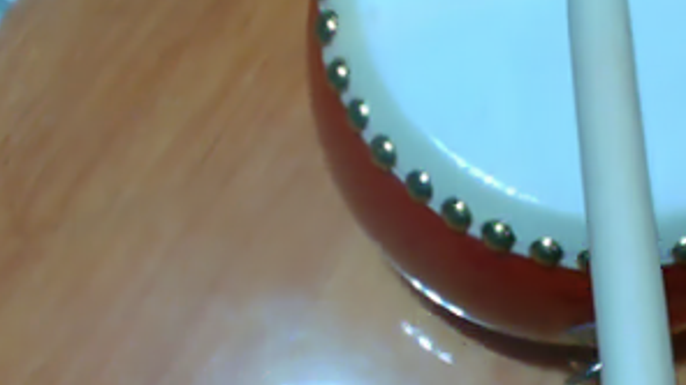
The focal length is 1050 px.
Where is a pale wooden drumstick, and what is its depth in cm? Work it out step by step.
Location: (638, 383)
Edges: (589, 232), (654, 224)
Apparent size = √((654 − 589)² + (232 − 224)²) = 65 px
Real size ≈ 1.2 cm
Distance from the camera = focal length × real size / apparent size = 1050 × 1.2 / 65 = 19.4 cm
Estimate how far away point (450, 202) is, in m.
0.28
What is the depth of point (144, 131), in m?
0.40
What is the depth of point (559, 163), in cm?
27.8
